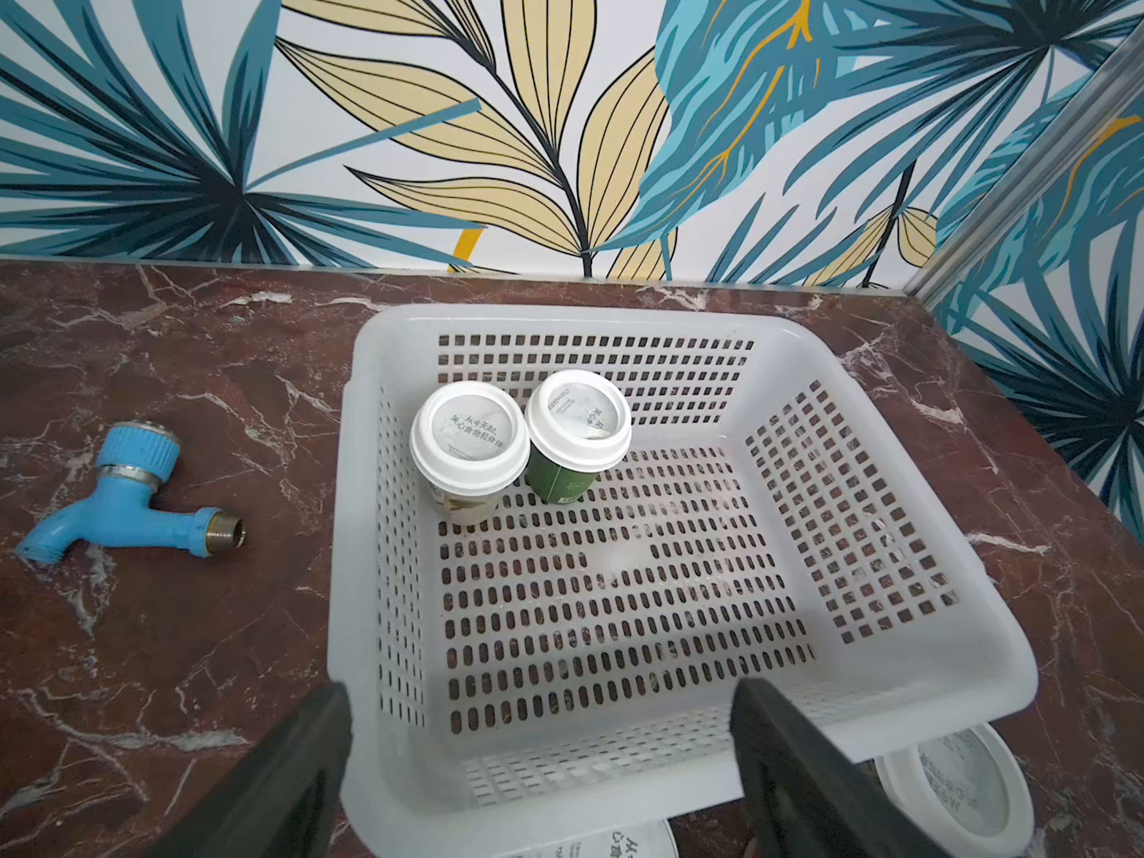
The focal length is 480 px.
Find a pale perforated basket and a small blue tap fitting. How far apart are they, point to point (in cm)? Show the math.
Pale perforated basket: pixel (548, 641), depth ≈ 30.3 cm
Small blue tap fitting: pixel (114, 520), depth ≈ 27.7 cm
Gap across the image ≈ 26.2 cm
Depth gap = 30.3 - 27.7 = 2.6 cm
Total distance = √(gap across the image² + depth gap²) = √(26.2² + 2.6²) = 26.3 cm
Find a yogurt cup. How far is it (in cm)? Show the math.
Pixel: (471, 439)
Edge pixels: (441, 388), (500, 497)
Size in the image = √((500 - 441)² + (497 - 388)²) = 124 px
Actual size ≈ 7.4 cm
Depth = focal length × actual size / size in the image = 480 × 7.4 / 124 = 28.6 cm
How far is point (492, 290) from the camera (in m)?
0.50
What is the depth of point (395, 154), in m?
0.43
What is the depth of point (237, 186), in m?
0.42
